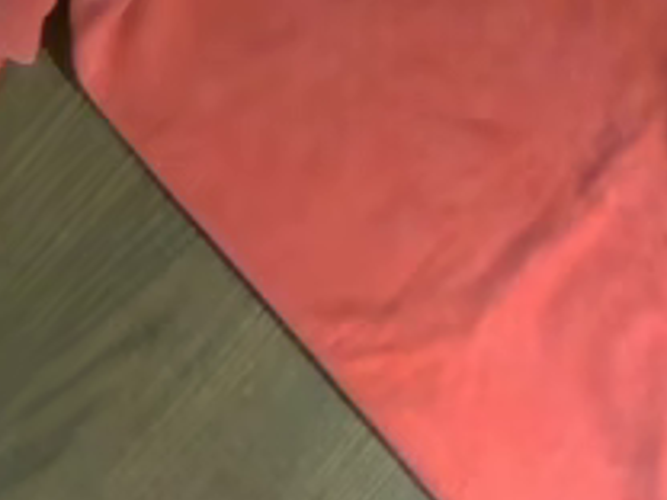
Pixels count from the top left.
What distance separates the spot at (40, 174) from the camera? 32.0 cm.
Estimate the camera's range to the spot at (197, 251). 33.0 cm.
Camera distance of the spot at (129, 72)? 31.7 cm.
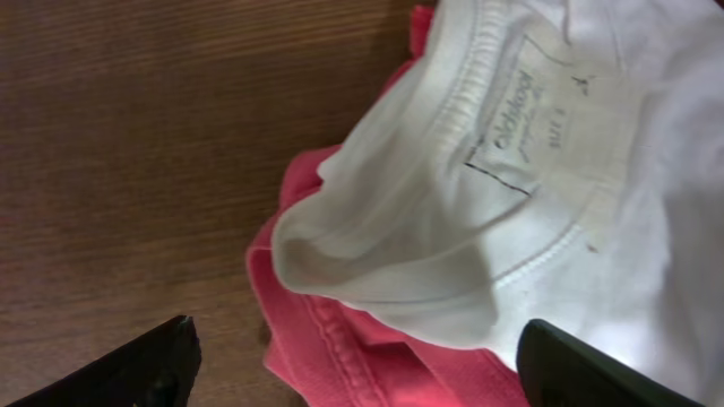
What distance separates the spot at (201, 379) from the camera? 14.3 cm.
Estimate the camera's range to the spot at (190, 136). 15.3 cm.
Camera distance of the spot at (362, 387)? 12.6 cm.
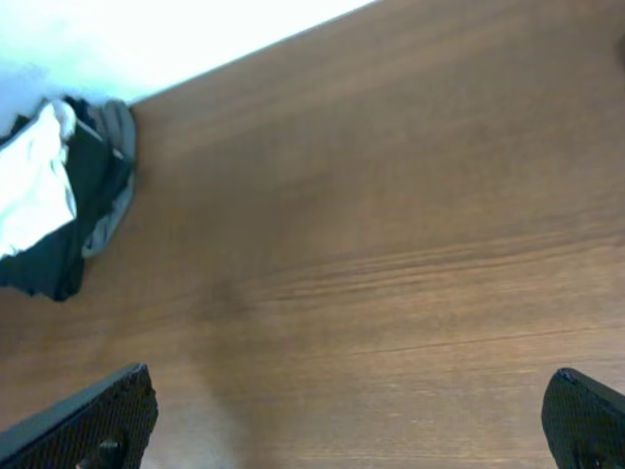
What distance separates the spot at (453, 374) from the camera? 40.5 cm.
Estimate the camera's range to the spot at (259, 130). 63.0 cm.
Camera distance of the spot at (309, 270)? 51.9 cm.
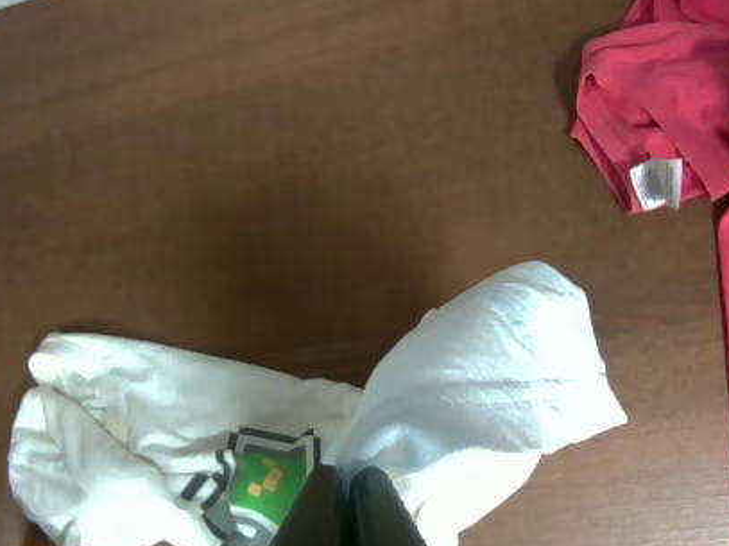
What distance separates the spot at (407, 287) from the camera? 46.3 cm.
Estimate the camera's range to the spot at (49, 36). 55.6 cm.
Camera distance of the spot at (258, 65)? 51.7 cm.
